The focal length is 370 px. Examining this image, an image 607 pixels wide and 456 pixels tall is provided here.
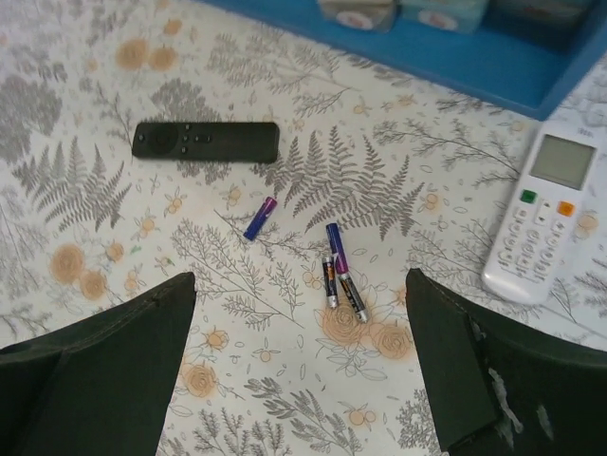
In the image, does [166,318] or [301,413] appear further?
[301,413]

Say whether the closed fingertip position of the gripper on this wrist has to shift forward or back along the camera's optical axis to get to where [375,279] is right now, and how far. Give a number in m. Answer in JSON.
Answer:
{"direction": "forward", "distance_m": 0.163}

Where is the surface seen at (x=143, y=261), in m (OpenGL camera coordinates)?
(-0.156, -0.029, -0.361)

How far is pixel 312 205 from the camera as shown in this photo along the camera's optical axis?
33.6 cm

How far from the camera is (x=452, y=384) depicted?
0.339 ft

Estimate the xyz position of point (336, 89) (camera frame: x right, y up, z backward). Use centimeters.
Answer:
(3.0, 13.4, -35.0)

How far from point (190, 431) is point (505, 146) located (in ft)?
1.193

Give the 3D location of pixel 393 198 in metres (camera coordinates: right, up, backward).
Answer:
(0.077, 0.029, -0.321)

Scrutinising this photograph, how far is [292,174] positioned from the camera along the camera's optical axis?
34.5 cm

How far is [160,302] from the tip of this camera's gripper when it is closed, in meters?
0.055

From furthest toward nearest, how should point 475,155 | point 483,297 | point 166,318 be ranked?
point 475,155
point 483,297
point 166,318

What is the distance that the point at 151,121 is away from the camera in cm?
38.8

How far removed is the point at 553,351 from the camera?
7.2cm

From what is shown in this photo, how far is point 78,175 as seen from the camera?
0.396 metres

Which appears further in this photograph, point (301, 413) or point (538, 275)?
point (301, 413)

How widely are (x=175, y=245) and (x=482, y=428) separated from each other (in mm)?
318

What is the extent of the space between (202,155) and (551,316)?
32.4 cm

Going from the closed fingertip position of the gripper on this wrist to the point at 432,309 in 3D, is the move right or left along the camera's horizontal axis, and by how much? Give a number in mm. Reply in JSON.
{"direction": "right", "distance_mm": 43}

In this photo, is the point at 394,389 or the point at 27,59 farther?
the point at 27,59

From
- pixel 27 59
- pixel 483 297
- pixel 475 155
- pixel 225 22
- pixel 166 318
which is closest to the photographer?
pixel 166 318

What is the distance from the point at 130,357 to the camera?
94 millimetres

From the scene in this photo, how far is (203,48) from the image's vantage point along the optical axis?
391 mm

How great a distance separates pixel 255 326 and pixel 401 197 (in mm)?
169

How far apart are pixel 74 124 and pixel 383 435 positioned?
43.9 centimetres

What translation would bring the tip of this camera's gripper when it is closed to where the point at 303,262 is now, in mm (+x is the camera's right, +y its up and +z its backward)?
(1, -8, -179)

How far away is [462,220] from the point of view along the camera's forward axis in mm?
306

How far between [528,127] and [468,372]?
0.287 m
